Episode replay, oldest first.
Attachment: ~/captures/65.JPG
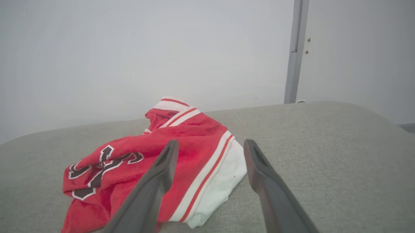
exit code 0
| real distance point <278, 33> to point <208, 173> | 44.1 centimetres |
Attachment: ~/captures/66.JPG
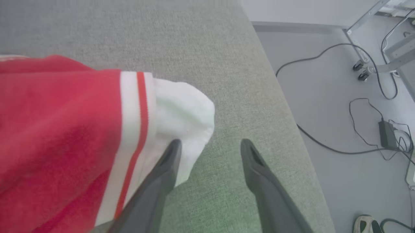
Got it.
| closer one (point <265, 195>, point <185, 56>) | point <265, 195> |
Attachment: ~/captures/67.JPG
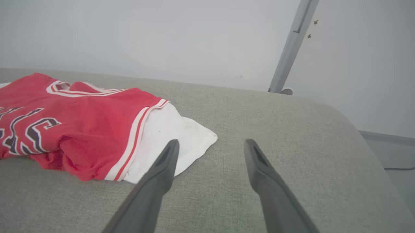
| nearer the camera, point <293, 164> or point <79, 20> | point <293, 164> |
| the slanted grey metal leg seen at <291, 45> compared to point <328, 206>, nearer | point <328, 206> |
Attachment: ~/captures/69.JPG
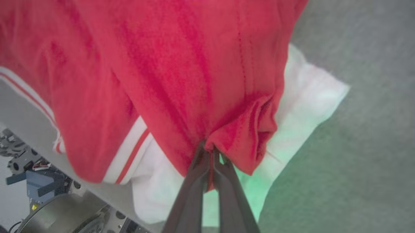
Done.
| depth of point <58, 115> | 13.2 centimetres |
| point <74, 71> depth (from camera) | 12.6 centimetres |
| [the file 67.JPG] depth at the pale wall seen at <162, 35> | 44.2 centimetres |
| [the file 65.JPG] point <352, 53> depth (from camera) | 50.8 centimetres |
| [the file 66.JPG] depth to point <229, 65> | 21.2 centimetres |
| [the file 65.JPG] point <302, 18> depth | 46.7 centimetres |
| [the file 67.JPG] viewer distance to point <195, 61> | 48.1 centimetres |
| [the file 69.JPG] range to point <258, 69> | 9.3 centimetres |
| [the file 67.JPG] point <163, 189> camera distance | 8.0 centimetres |
